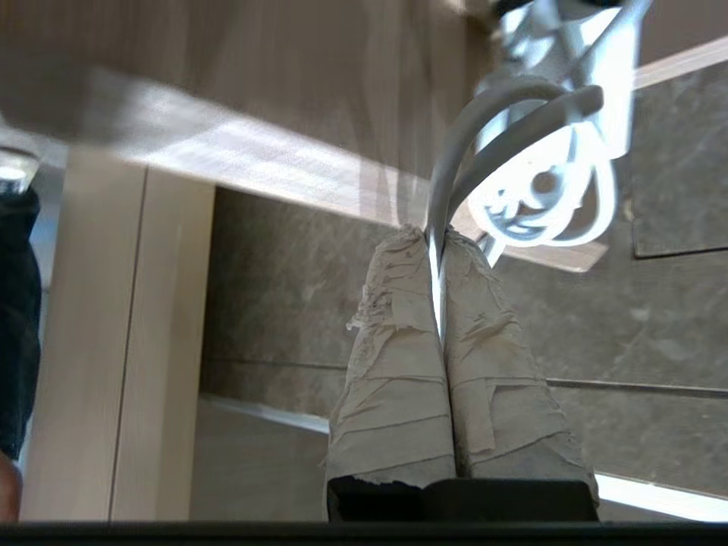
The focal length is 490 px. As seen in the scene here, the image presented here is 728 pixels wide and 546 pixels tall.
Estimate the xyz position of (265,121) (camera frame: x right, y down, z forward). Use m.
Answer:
(-0.026, -0.040, 0.132)

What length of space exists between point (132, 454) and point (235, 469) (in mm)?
816

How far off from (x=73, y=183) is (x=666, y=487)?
1.354 metres

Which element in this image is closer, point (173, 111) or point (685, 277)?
point (173, 111)

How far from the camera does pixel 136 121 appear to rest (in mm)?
120

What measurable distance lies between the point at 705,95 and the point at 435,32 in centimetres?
23.3

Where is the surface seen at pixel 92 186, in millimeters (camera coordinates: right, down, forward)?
(-577, -185, 1079)

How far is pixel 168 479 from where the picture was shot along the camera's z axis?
606mm

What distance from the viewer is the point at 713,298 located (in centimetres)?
28.6

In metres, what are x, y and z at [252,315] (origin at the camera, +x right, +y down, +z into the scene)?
(-0.165, 0.064, 0.747)

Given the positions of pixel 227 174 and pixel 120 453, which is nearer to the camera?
pixel 227 174

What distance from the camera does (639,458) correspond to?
0.307m

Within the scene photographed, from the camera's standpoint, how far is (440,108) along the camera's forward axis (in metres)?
0.178

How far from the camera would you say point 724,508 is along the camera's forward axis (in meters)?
0.269

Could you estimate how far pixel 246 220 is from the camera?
2.642 ft

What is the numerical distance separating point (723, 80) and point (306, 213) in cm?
48.0

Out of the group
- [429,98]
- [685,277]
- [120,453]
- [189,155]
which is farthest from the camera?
[120,453]

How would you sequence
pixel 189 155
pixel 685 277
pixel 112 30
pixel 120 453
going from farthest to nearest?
1. pixel 120 453
2. pixel 685 277
3. pixel 189 155
4. pixel 112 30

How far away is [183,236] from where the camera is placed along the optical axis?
0.652 metres

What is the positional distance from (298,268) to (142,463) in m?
0.319

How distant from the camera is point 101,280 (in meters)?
0.915

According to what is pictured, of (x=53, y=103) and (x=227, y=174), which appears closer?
(x=53, y=103)

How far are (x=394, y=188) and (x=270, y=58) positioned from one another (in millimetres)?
56
